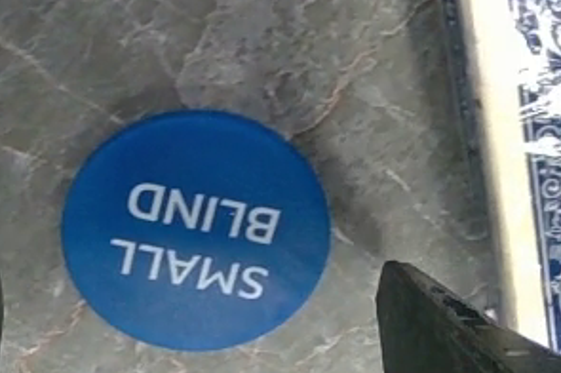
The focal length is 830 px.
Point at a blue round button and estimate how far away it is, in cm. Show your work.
Location: (194, 206)
Opposite edges: (61, 230), (329, 230)
Size in pixels = 329 − 61 = 268 px
Actual size ≈ 4.8 cm
Distance from the camera = focal length × actual size ÷ size in pixels = 830 × 4.8 ÷ 268 = 14.9 cm
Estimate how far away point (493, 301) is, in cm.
15.9
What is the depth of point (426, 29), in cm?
13.6
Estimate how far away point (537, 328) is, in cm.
13.9
